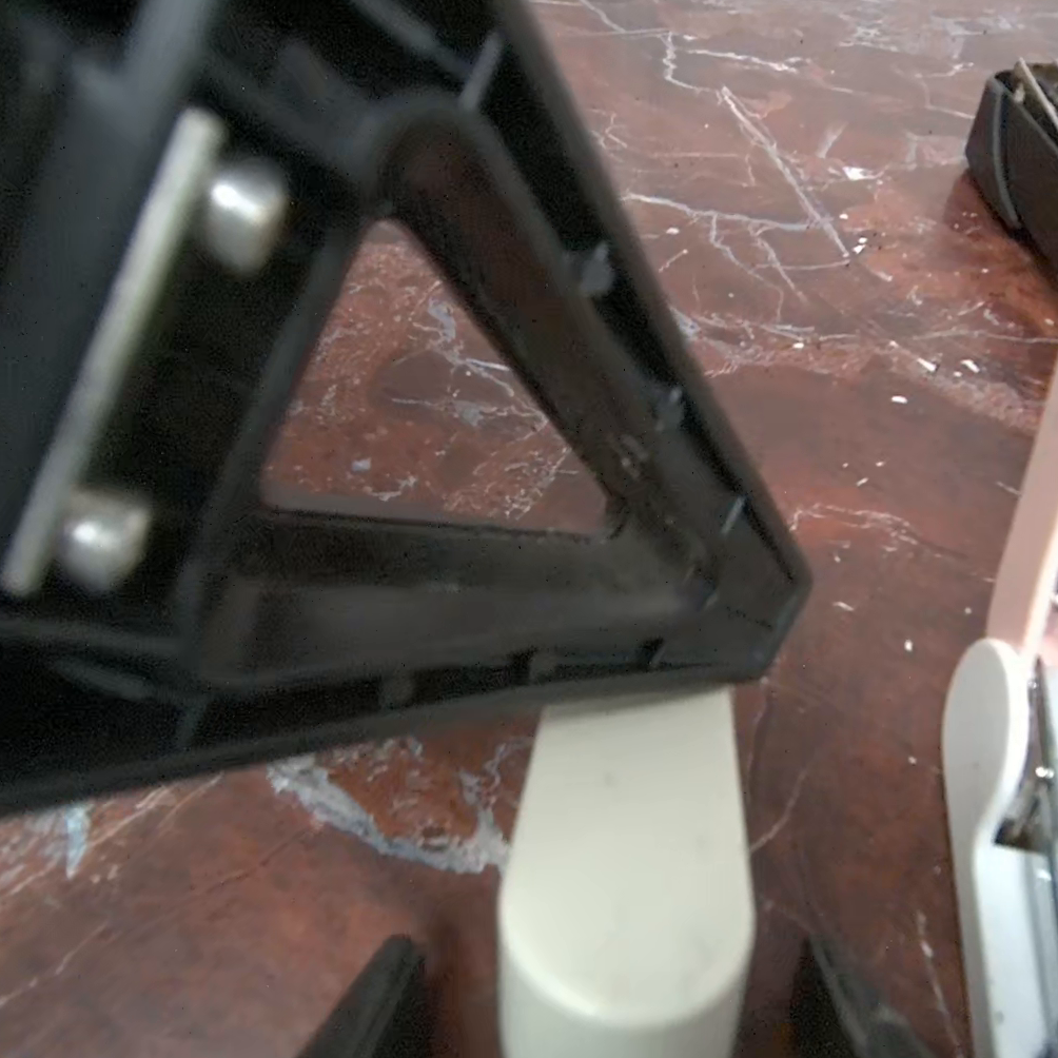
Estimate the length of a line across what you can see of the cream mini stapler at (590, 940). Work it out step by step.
Physical span ≈ 2.4 cm
Edges: (497, 940), (755, 940)
Span in the image = 755 - 497 = 258 px
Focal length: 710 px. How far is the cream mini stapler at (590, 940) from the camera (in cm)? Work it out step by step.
Distance = focal length · physical span / span in the image = 710 · 2.4 / 258 = 6.6 cm
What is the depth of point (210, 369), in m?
0.048
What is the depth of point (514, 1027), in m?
0.069
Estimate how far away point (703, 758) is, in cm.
8.3
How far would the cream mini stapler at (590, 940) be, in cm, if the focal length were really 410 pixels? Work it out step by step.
Distance = focal length · physical span / span in the image = 410 · 2.4 / 258 = 3.8 cm
